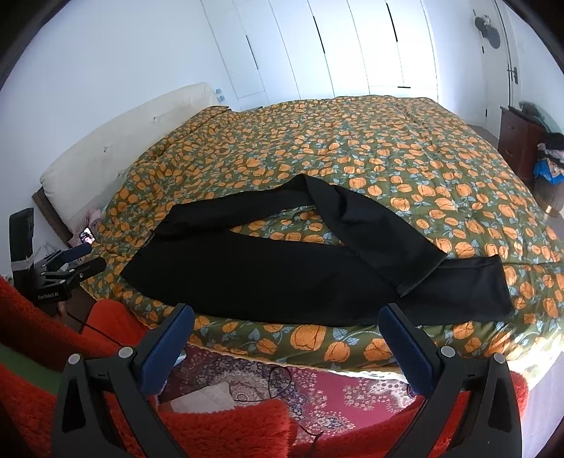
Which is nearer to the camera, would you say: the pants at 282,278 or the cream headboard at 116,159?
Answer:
The pants
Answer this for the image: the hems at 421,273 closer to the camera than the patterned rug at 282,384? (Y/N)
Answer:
Y
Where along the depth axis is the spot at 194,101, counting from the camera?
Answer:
136.4 centimeters
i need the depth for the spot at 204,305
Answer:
38.0 centimeters
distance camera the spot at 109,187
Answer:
88.0 centimeters
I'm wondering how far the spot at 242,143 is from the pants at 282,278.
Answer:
92.8 centimeters
